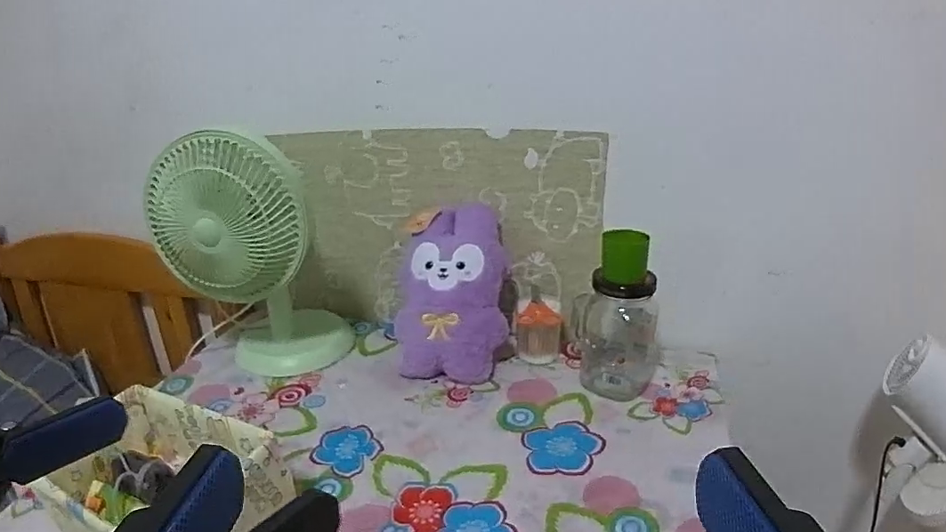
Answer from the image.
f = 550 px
Prompt: Which way in the image, up or down, should the robot move the purple plush rabbit to put it at the green desk fan?
Response: up

Prompt: If the green desk fan at (228, 217) marks the destination, how far should the green lid at (623, 249) travel left/right, up/down and forward/back as the camera sees it? (Unit: centimeters)
Response: 42.3 cm left, then 3.8 cm up, then 0.4 cm forward

Prompt: In the frame, is the green desk fan to the right or to the left of the purple plush rabbit?
Response: left

Prompt: Is the purple plush rabbit narrow enough to fit in the gripper, which opens to 18 cm?
Response: yes

